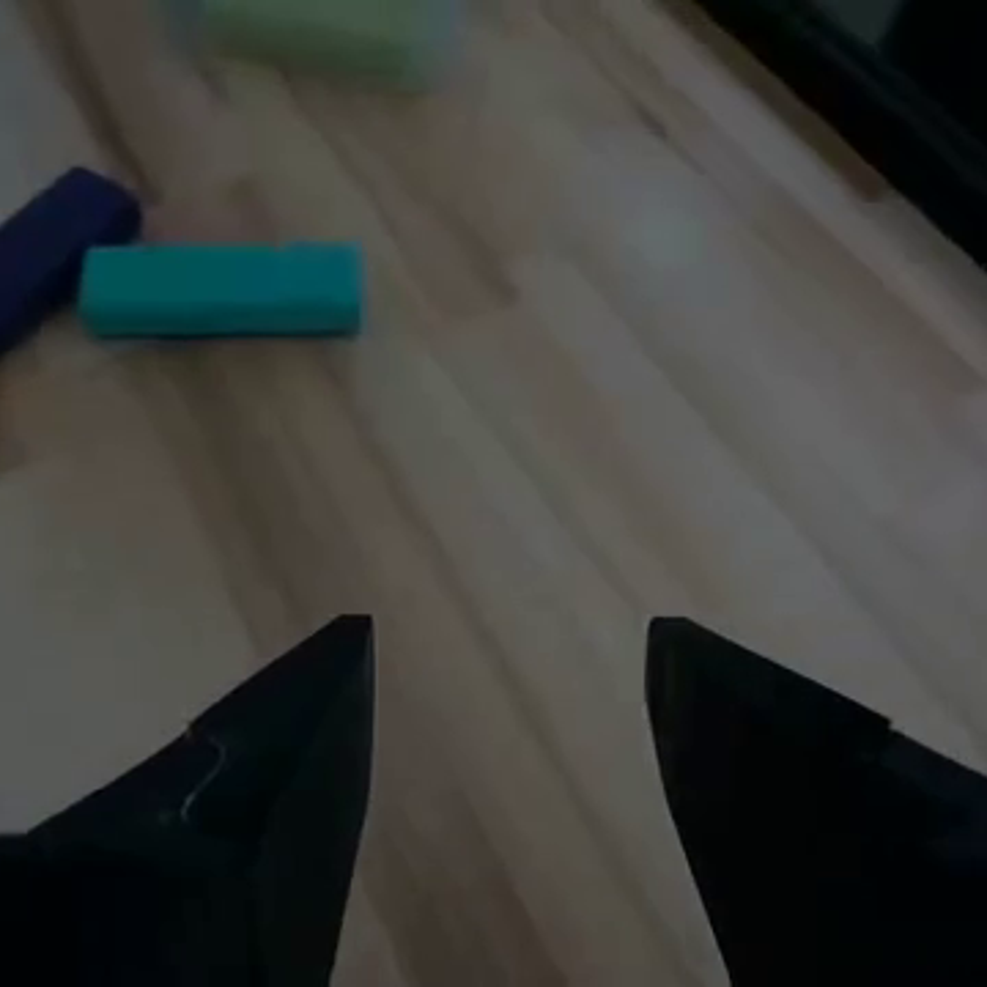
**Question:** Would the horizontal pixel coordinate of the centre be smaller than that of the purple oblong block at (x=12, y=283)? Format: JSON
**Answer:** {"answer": "no"}

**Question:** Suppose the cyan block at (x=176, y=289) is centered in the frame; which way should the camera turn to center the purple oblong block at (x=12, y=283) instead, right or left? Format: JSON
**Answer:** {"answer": "left"}

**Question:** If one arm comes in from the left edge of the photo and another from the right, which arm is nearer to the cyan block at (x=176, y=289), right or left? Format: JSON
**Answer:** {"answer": "left"}

